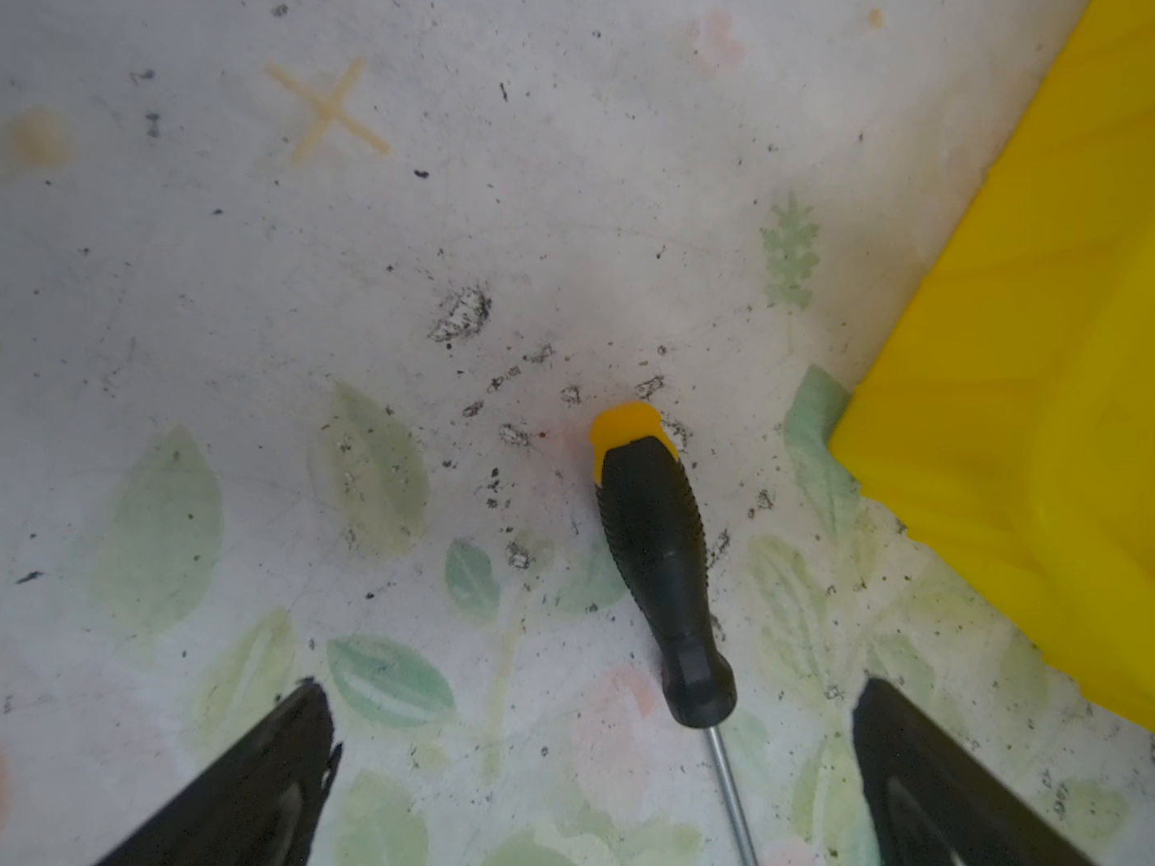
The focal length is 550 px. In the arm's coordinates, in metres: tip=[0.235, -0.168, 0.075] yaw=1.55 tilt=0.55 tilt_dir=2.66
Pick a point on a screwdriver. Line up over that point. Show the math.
Screwdriver: pixel (651, 522)
Where the gripper would land: (532, 602)
Offset right in the picture: about 0.026 m
Offset up in the picture: about 0.024 m
Picture right, in the arm's axes = (cos(yaw), sin(yaw)) = (cos(1.55), sin(1.55)) = (0.021, 1.000)
Picture up, in the arm's axes = (-sin(yaw), cos(yaw)) = (-1.000, 0.021)
Move = offset right * picture right + offset up * picture up = 0.026 * (0.021, 1.000) + 0.024 * (-1.000, 0.021) = (-0.023, 0.027) m
New position = tip + move = (0.235, -0.168) + (-0.023, 0.027) = (0.212, -0.141) m
Distance to move = sqrt((-0.023)^2 + 0.027^2) = 0.035 m
Lined up before the move (within 0.02 m)? 0.035 >= 0.02, so no
